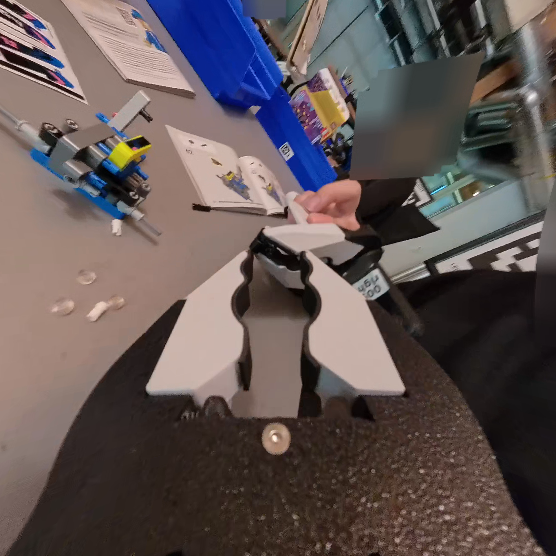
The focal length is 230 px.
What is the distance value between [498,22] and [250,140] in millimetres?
3856

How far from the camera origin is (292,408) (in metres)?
0.22

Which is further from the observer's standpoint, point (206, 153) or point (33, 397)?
point (206, 153)

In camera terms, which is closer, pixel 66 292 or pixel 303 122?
pixel 66 292

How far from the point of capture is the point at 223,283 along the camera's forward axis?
0.10m

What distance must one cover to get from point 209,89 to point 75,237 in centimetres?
40.4

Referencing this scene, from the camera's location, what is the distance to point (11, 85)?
147 millimetres

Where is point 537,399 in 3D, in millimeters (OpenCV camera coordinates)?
(229, 107, 206)

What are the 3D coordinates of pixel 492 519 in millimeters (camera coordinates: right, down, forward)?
(39, 44, 42)

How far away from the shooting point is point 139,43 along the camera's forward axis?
0.911 feet

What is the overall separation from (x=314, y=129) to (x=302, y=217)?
0.62 m

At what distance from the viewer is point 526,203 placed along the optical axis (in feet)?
10.47

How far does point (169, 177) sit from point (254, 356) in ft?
0.63

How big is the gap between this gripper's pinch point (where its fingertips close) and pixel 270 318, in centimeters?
12.1

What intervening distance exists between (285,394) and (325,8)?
1.49 meters

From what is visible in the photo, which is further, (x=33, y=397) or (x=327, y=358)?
(x=33, y=397)

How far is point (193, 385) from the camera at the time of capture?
0.06 m

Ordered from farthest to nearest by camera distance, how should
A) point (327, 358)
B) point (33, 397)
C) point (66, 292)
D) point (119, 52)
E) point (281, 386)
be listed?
1. point (119, 52)
2. point (281, 386)
3. point (66, 292)
4. point (33, 397)
5. point (327, 358)

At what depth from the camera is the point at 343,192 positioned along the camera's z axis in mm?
208

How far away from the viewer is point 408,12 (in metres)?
4.16

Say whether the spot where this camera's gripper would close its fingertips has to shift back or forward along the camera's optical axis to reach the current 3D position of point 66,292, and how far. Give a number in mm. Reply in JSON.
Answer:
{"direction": "back", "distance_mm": 30}

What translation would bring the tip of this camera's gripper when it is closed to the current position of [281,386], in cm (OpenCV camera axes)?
(0.3, 11.9, 7.1)

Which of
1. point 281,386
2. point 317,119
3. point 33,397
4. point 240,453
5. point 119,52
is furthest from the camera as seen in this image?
point 317,119

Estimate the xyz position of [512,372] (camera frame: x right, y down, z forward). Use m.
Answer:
(0.234, 0.094, 0.232)

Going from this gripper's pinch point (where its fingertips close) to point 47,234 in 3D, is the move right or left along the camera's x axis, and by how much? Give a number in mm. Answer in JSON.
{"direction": "left", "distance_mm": 126}

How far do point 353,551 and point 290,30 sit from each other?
258.54 inches

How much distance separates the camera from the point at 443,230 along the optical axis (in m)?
3.64
